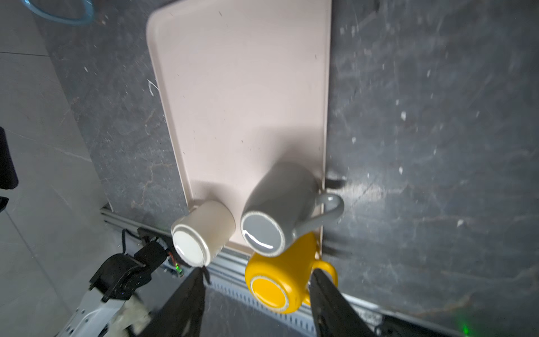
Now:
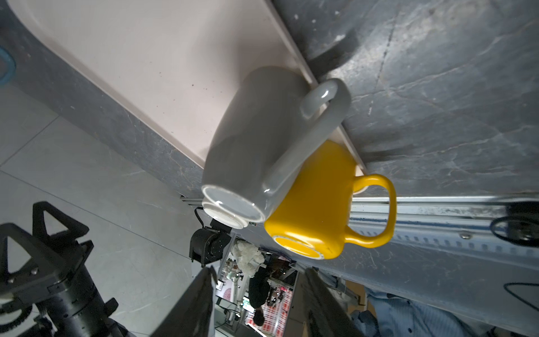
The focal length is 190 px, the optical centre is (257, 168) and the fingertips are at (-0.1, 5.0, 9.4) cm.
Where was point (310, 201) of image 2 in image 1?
[294, 259]
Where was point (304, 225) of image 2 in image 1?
[288, 274]
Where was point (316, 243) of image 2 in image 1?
[289, 291]
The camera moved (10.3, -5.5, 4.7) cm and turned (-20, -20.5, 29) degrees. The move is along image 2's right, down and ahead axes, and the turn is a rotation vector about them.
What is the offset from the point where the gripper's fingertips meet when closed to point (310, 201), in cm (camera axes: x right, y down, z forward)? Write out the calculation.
Match in image 1: (294, 259)
Lens distortion: small
Corrected for the turn = (294, 259) rotated by (20, 20.5, -29) degrees = (393, 148)
Shift in x = 393 - 310 = 83 px
Pixels from centre = 393 - 257 = 136 px
Depth = (focal length × move right - pixels from centre × move ahead) / shift = (190 × 10.3 - 136 × 4.7) / 83 = (1957 - 639.2) / 83 = 1317.8 / 83 = 15.9 cm
Right of the camera ≈ 4.5 cm
Down from the camera ≈ 2.6 cm
Offset = (right, down, depth) - fingertips = (4.5, 2.6, 15.9) - (-0.1, 5.0, 9.4) = (4.6, -2.4, 6.5) cm
Would the fingertips close on that exact spot? no
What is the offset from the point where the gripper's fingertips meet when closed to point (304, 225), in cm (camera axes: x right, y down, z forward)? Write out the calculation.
Match in image 1: (288, 274)
Lens distortion: small
Corrected for the turn = (288, 274) rotated by (20, 20.5, -29) degrees = (392, 165)
Shift in x = 392 - 304 = 88 px
Pixels from centre = 392 - 257 = 135 px
Depth = (focal length × move right - pixels from centre × move ahead) / shift = (190 × 10.3 - 135 × 4.7) / 88 = (1957 - 634.5) / 88 = 1322.5 / 88 = 15.0 cm
Right of the camera ≈ 3.8 cm
Down from the camera ≈ 4.3 cm
Offset = (right, down, depth) - fingertips = (3.8, 4.3, 15.0) - (-0.1, 5.0, 9.4) = (3.9, -0.7, 5.6) cm
Would the fingertips close on that exact spot? no
